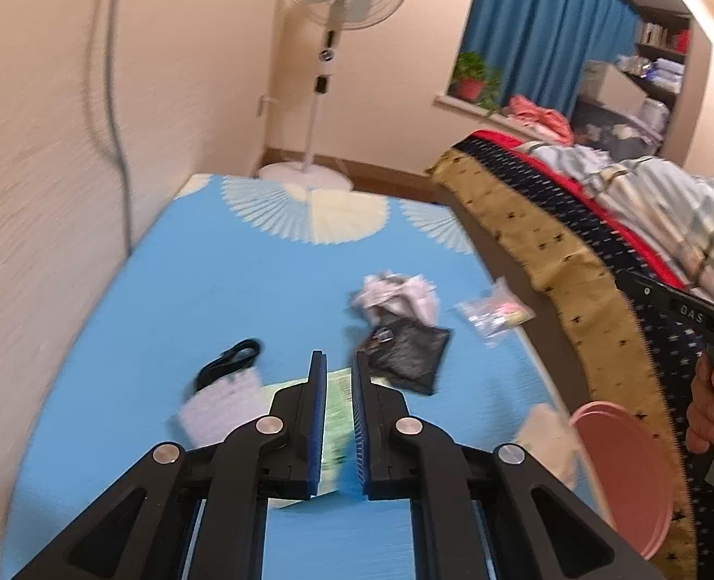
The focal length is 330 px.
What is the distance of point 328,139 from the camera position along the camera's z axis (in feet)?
4.685

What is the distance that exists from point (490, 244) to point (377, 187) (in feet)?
2.599

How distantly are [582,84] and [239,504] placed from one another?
2859 millimetres

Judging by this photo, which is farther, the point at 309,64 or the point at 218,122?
the point at 309,64

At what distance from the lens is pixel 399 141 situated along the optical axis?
1.478 metres

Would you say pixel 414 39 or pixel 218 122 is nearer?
pixel 218 122

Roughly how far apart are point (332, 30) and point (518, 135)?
1.092 metres

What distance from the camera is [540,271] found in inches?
24.82

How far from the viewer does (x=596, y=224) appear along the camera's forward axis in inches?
20.07

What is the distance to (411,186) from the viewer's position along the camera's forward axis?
1.600 meters

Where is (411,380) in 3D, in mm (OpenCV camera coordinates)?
(48, 79, 283)

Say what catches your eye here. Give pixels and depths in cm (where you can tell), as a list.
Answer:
- black strap [219,368]
- black pouch [410,352]: 29.2 cm
- blue table [231,271]: 33.9 cm
- green-and-white wrapper [336,412]: 24.6 cm

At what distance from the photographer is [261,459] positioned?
0.066m

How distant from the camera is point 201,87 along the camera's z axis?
42.1 cm

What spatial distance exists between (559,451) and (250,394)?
0.241 m

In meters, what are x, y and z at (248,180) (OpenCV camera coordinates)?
(-0.176, -0.178, 0.504)

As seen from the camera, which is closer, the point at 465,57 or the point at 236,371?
the point at 236,371

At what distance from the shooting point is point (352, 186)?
1438mm
